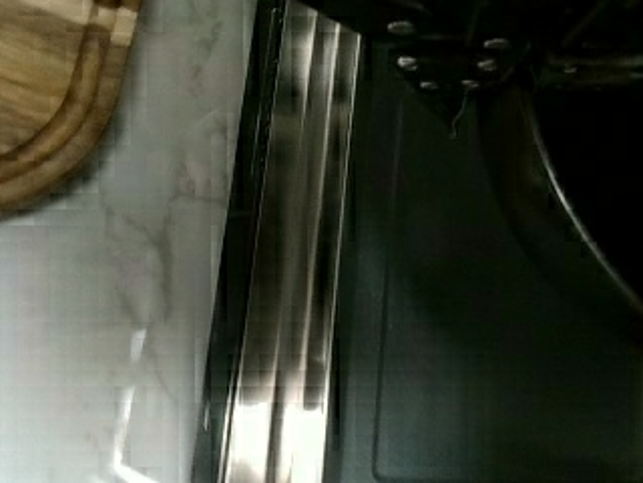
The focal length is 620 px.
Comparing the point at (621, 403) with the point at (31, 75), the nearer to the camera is the point at (31, 75).
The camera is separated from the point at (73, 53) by 21.5 cm.
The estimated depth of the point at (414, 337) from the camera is 23.9 cm.
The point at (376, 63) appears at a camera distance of 24.2 cm.
